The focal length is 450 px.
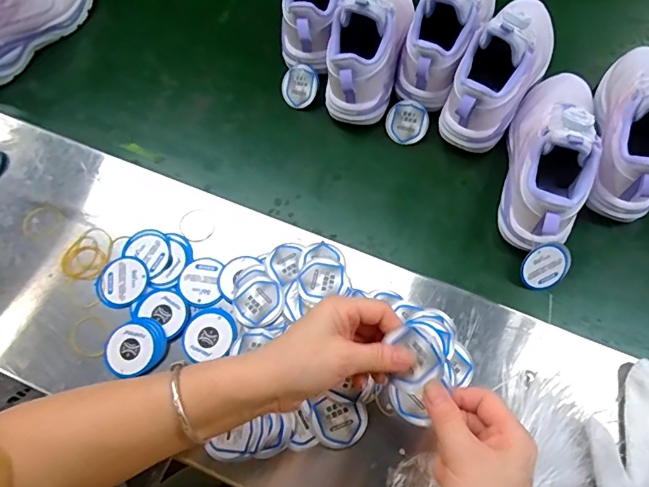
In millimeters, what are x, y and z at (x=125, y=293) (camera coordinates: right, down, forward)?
(-190, 48, 453)

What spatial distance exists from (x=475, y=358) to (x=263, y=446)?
202 millimetres

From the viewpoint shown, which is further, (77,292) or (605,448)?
(77,292)

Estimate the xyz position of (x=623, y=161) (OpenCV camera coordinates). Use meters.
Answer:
(0.283, -0.078, 0.410)

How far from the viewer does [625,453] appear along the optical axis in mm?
364

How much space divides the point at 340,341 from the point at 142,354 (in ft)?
0.69

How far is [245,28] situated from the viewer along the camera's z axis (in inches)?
22.82

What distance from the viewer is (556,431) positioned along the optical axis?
14.36 inches

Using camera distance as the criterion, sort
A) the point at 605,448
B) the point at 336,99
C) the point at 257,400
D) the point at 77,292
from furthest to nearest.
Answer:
the point at 336,99 → the point at 77,292 → the point at 605,448 → the point at 257,400

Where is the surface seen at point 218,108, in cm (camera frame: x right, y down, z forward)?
(-12.8, -16.4, 56.4)

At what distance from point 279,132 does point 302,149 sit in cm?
3.6

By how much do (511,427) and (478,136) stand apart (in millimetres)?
311

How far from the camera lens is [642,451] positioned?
0.36 metres

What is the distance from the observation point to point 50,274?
0.47 meters

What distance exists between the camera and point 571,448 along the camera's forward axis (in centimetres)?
35.9

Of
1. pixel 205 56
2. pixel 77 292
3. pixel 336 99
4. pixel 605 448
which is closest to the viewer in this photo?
pixel 605 448

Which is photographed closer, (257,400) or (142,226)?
(257,400)

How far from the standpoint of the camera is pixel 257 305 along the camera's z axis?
437mm

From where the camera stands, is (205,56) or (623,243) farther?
(205,56)

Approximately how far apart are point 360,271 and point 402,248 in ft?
0.20

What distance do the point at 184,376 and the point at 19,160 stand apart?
346mm

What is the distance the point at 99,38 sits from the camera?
2.063 feet

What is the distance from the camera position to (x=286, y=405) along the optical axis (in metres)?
0.33
